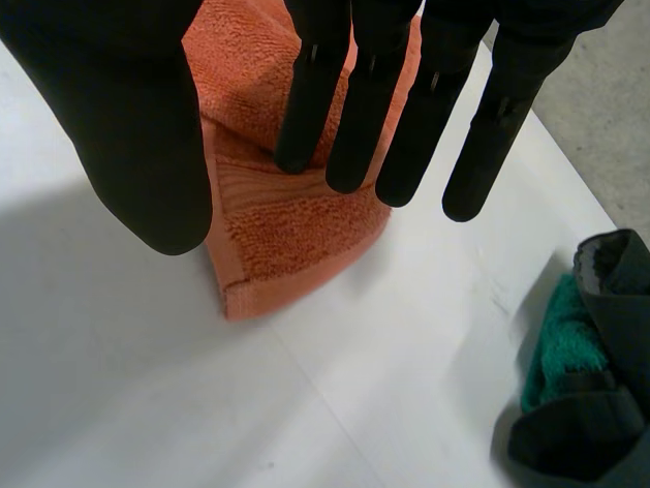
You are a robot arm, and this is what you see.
How far would I have to move to get from the spot at pixel x=210, y=82 to the spot at pixel x=289, y=262 in a straight line (inches)? A rough figure will do.
Roughly 4 inches.
How far would I have to move to get from the spot at pixel x=359, y=341 to the spot at pixel x=507, y=362 in a straight line (inches)? A rough figure will do.
Roughly 5 inches.
How far would I have to move to get from the spot at pixel x=356, y=410 to the spot at pixel x=467, y=470 in a straight line (inches)? A rough figure will do.
Roughly 3 inches.
Which sits in front relative to the camera, the spot at pixel x=507, y=362 or the spot at pixel x=356, y=410?
It's the spot at pixel x=356, y=410.
In this image, which is closer: the spot at pixel x=359, y=341 or the spot at pixel x=289, y=262?
The spot at pixel x=289, y=262 is nearer the lens.
i need the depth for the spot at pixel x=100, y=281
Give it in inches. A rough figure will do.
Estimated at 5 inches.
What distance separates the spot at pixel x=467, y=470 from the camera (inches)? A rough figure will do.
That's 8 inches.
Depth to the spot at pixel x=210, y=82, please. Give it in inches. A rough figure will do.
About 7 inches from the camera.
